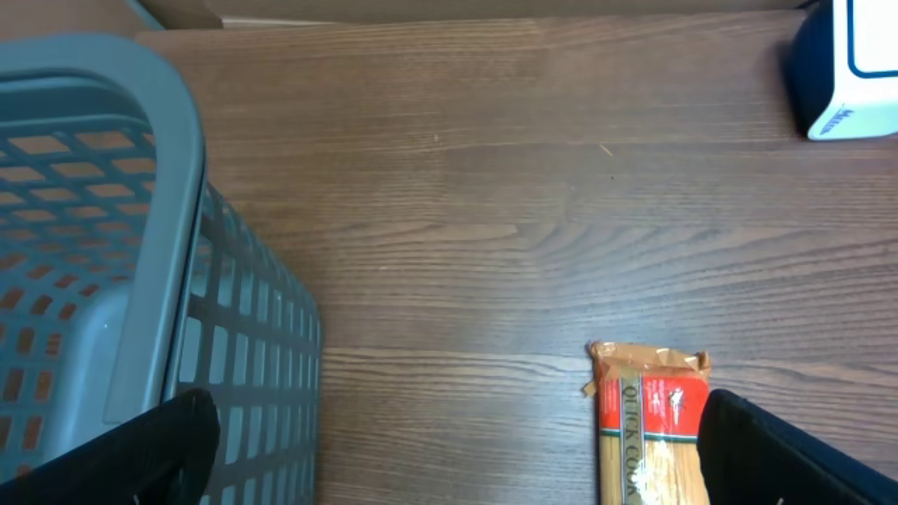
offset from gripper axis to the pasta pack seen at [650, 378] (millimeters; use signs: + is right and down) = (157, 174)
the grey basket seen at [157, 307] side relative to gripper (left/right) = left
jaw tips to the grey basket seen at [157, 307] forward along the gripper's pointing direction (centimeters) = 5
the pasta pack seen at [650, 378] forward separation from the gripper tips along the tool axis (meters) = 0.21
